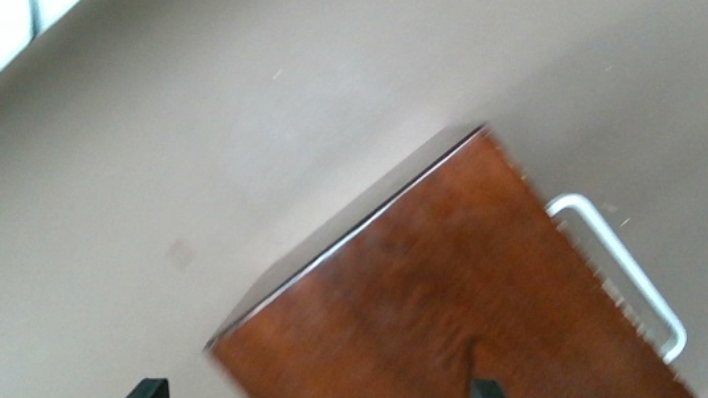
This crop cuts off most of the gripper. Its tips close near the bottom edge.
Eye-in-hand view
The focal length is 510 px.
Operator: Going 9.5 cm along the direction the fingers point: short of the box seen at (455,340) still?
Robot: Yes.
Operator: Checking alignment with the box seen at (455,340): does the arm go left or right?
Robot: Right.
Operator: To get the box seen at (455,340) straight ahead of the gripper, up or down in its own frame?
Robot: Down.
